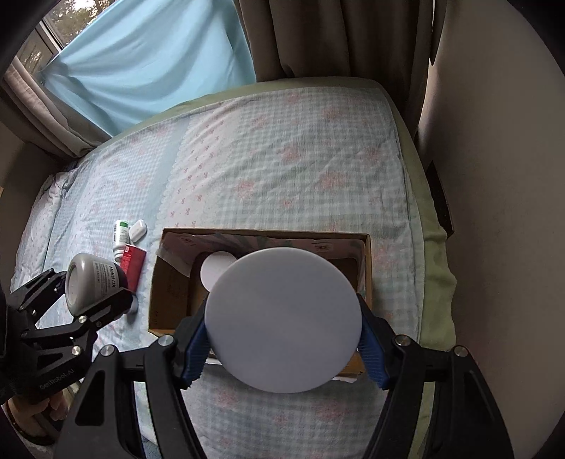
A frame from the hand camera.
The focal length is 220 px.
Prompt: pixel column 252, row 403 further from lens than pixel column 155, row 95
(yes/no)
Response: No.

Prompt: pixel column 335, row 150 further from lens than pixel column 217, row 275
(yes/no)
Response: Yes.

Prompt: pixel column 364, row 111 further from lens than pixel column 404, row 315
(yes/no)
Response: Yes.

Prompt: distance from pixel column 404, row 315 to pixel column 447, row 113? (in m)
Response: 0.549 meters.

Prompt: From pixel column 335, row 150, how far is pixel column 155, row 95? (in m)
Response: 0.984 meters.

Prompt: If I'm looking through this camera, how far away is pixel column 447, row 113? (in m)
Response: 0.387 meters.

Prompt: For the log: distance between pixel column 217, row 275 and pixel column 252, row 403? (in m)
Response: 0.227 meters.

